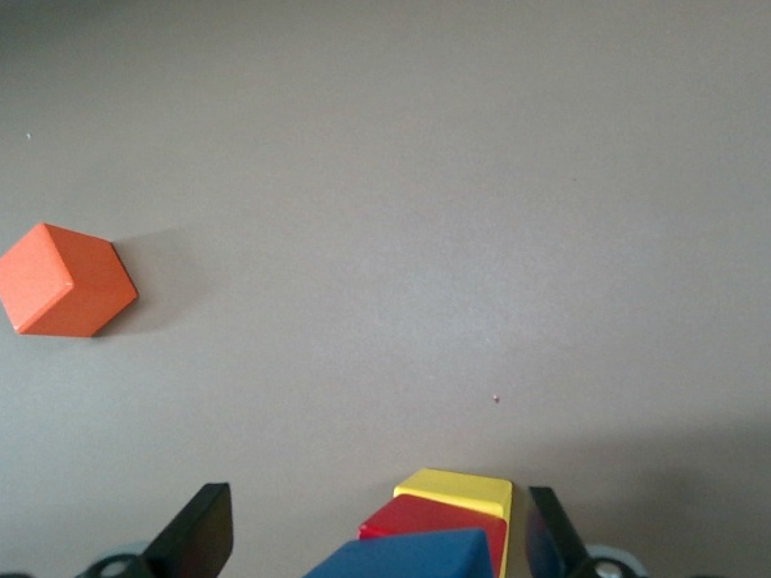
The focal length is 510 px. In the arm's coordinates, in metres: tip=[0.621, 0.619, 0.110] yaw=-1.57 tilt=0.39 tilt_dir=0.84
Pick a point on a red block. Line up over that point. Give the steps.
Red block: pixel (407, 515)
Where the gripper would land: (459, 454)
Gap right in the picture ~ -0.002 m
Gap up in the picture ~ -0.012 m
Picture right, in the arm's axes = (cos(yaw), sin(yaw)) = (cos(-1.57), sin(-1.57)) = (0.001, -1.000)
Picture up, in the arm's axes = (-sin(yaw), cos(yaw)) = (1.000, 0.001)
Move = gap right * picture right + gap up * picture up = -0.002 * (0.001, -1.000) + (-0.012) * (1.000, 0.001) = (-0.012, 0.002) m
Target = tip + move = (0.621, 0.619) + (-0.012, 0.002) = (0.609, 0.621) m
Distance to move = sqrt((-0.012)**2 + 0.002**2) = 0.012 m
Already lined up (within 0.02 m)? 0.012 < 0.02, so yes
